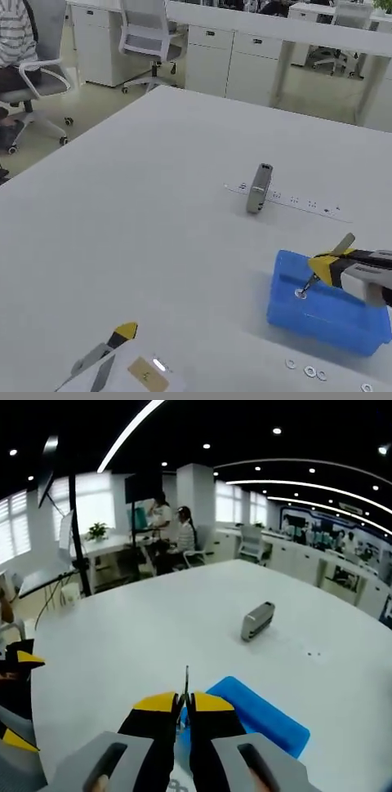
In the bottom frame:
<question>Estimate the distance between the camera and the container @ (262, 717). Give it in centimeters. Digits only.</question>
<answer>20.0</answer>
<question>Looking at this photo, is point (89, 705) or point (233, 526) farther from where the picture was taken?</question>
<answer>point (233, 526)</answer>
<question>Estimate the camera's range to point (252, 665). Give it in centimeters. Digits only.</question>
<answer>32.8</answer>
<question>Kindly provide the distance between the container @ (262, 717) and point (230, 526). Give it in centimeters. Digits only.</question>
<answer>607.1</answer>
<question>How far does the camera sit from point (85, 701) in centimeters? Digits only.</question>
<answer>21.8</answer>
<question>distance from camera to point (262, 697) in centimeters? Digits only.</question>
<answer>25.7</answer>
